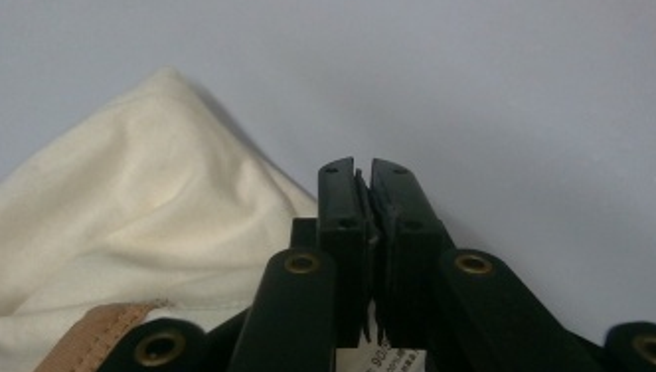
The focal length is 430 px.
Which is at a greater distance from the camera, the surface at (267,246) or the surface at (528,167)? surface at (528,167)
Which would the camera see as farther away: the surface at (107,250) or the surface at (431,196)? surface at (431,196)
What's the depth to the surface at (18,250) (millimetres)? 129
How far is the surface at (500,276) from the surface at (267,246) (millimetres)? 58
depth from camera for the surface at (500,276)
Give it in millimetres. 68
How far away from the viewer does the surface at (465,92) sit (millimetres)? 153
How much distance lies between the surface at (465,92) and the surface at (18,250), point to point (millimetres)? 155
